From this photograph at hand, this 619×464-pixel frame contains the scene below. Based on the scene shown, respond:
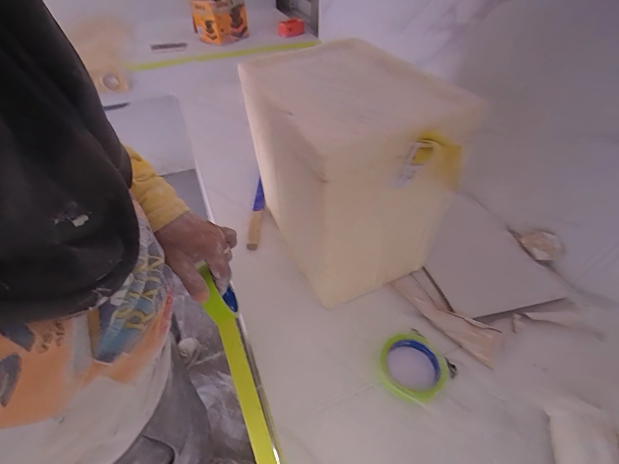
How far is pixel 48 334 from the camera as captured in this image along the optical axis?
0.19 m

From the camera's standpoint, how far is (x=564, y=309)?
0.58 meters

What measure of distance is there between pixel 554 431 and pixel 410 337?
0.21m

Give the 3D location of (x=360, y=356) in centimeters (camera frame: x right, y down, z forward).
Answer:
(8.4, 20.5, 52.7)

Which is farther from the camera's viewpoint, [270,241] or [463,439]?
[270,241]

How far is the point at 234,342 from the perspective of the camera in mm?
412

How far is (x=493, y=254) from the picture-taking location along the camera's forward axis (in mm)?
707

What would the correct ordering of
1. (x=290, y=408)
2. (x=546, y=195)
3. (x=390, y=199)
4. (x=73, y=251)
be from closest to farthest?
(x=73, y=251) → (x=390, y=199) → (x=290, y=408) → (x=546, y=195)

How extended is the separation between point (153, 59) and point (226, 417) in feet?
4.58

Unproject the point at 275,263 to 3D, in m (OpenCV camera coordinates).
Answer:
(-0.072, 0.066, 0.667)

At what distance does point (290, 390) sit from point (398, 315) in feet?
0.74

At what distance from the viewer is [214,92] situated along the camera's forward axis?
1.15 metres

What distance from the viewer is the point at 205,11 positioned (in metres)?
1.17

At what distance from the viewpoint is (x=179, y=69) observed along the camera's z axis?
121.5 cm

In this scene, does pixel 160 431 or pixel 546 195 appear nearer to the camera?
pixel 160 431

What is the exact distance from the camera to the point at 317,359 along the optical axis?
0.52 metres

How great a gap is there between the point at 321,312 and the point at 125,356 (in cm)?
33.9

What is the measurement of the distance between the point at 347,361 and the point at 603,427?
1.117ft

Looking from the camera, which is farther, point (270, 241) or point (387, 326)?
point (270, 241)

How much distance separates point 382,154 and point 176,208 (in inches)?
9.99

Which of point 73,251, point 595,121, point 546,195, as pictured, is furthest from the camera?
point 546,195

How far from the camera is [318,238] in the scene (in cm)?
51.1

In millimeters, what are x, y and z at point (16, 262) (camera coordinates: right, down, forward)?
(-133, 14, 145)
